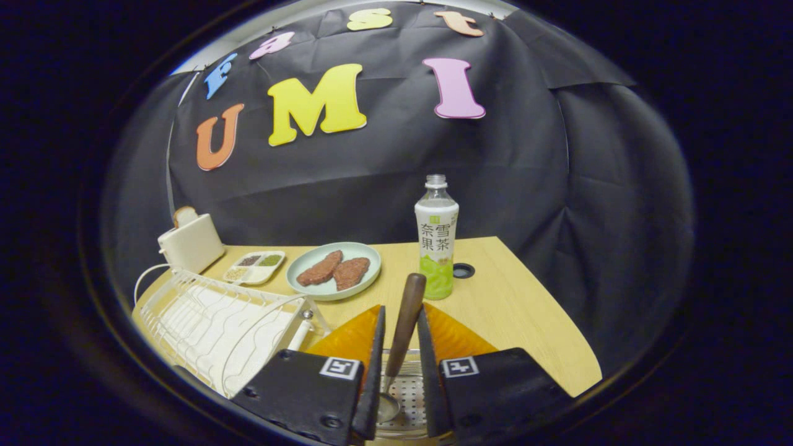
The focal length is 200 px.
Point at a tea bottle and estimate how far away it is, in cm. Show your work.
Location: (437, 241)
Opposite edges: (418, 237), (455, 237)
Apparent size = 455 - 418 = 37 px
True size: about 4.9 cm
Distance from the camera = focal length * true size / apparent size = 200 * 4.9 / 37 = 26.5 cm
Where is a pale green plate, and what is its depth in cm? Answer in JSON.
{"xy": [333, 286], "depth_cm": 35.1}
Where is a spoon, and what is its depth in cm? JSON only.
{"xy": [406, 315], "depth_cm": 12.8}
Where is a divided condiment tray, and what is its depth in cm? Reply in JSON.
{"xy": [256, 266], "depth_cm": 41.4}
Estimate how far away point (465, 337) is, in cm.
9.3
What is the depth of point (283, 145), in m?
0.514
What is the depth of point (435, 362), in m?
0.070
